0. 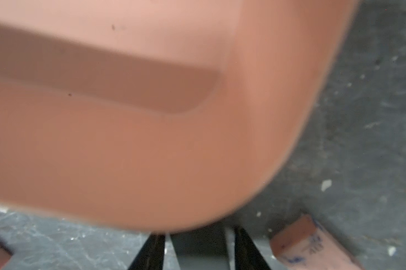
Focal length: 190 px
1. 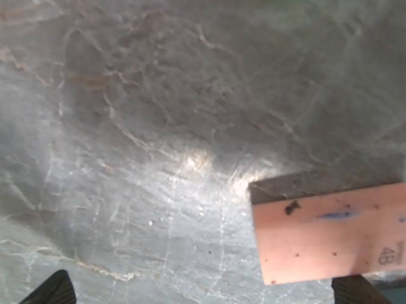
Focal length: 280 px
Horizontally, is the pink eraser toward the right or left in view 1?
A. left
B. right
B

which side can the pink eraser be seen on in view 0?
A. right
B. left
A

